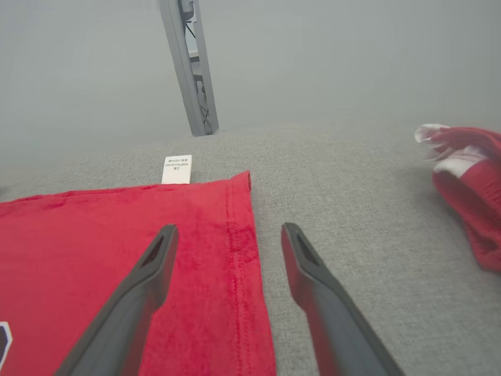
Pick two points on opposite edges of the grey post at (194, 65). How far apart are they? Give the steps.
Actual size ≈ 7.5 cm
Endpoints: (174, 69), (208, 63)
Size in the image = √((208 - 174)² + (69 - 63)²) = 35 px
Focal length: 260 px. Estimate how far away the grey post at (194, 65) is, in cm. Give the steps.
Depth = focal length × actual size / size in the image = 260 × 7.5 / 35 = 55.7 cm
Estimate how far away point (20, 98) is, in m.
0.582
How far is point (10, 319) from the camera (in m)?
0.150
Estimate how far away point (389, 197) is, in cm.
20.0
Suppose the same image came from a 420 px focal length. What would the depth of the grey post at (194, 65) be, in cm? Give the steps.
Depth = focal length × actual size / size in the image = 420 × 7.5 / 35 = 90.0 cm
